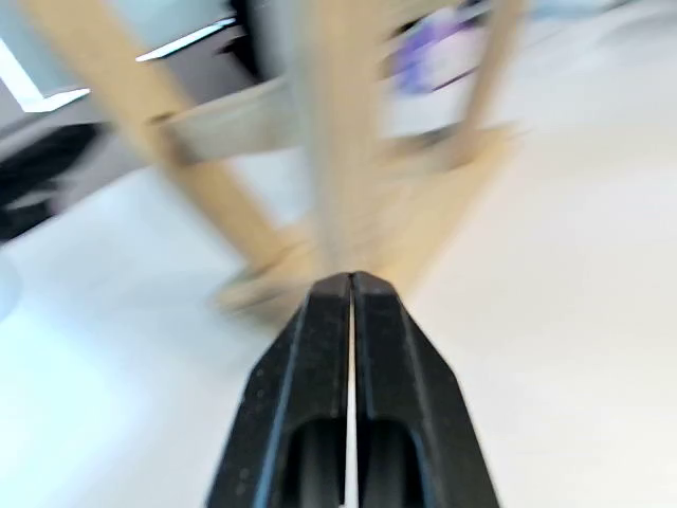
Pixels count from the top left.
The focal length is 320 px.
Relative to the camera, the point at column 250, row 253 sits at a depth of 22.2 cm.
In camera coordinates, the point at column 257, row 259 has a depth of 22.6 cm.
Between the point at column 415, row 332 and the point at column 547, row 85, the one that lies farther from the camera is the point at column 547, row 85.
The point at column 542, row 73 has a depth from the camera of 41.7 cm.
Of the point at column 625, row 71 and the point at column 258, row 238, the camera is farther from the point at column 625, row 71.
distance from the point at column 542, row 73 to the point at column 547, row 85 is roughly 4.5 cm
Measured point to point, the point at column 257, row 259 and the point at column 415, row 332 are 17.7 cm apart.
